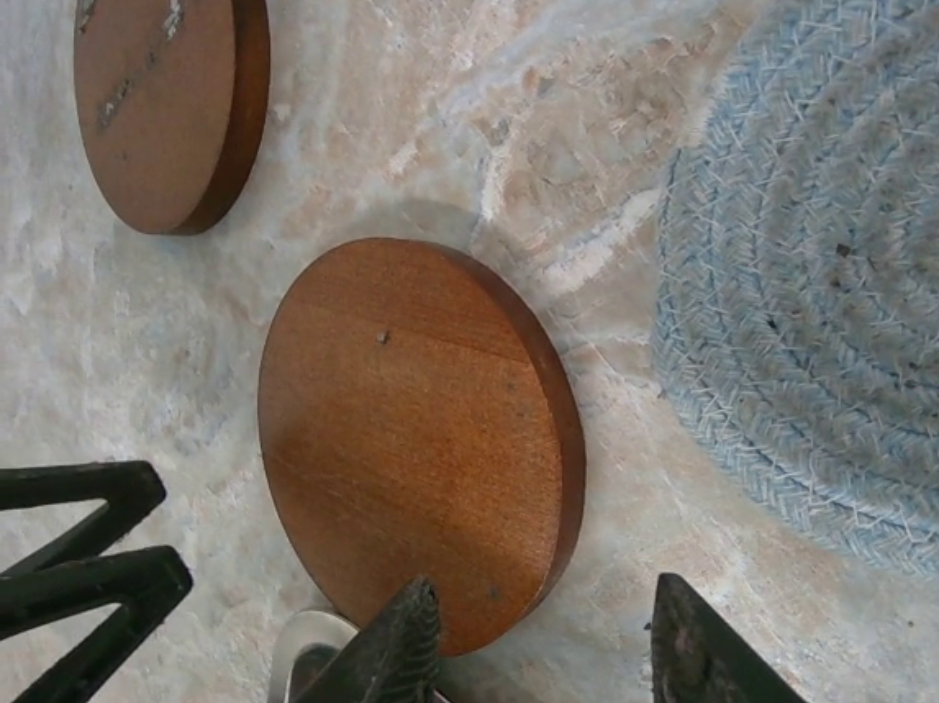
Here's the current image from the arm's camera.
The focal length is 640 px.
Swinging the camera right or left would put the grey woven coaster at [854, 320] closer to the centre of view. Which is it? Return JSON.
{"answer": "right"}
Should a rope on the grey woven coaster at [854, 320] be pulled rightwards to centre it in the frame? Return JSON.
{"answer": "no"}
